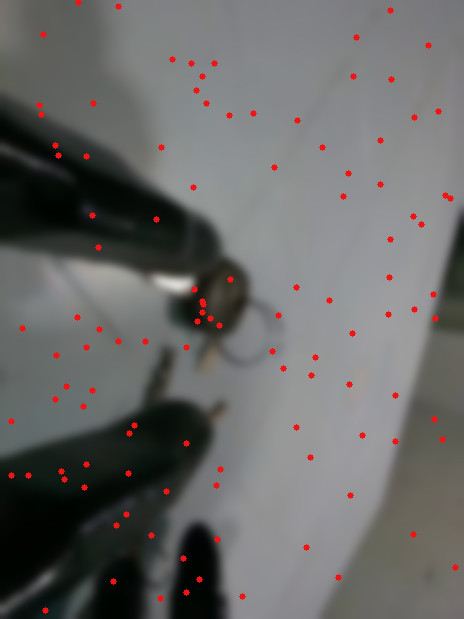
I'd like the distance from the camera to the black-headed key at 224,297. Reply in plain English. 17.0 cm or so.
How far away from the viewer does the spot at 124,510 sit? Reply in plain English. It's about 6.4 cm away.
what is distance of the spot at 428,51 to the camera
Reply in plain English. It's 32.4 cm away.
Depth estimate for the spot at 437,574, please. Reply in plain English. It's 86.9 cm away.
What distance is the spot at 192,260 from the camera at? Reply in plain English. It's about 8.8 cm away.
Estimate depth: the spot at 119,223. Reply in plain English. That's 6.4 cm.
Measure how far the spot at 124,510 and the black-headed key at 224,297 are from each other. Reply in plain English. Roughly 11.4 cm in a straight line.
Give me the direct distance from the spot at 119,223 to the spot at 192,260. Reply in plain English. Estimated: 2.7 cm.
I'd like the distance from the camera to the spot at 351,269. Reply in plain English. Depth: 31.0 cm.
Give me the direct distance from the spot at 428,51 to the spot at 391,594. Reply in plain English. I get 96.8 cm.
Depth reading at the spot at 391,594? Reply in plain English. The depth is 83.2 cm.
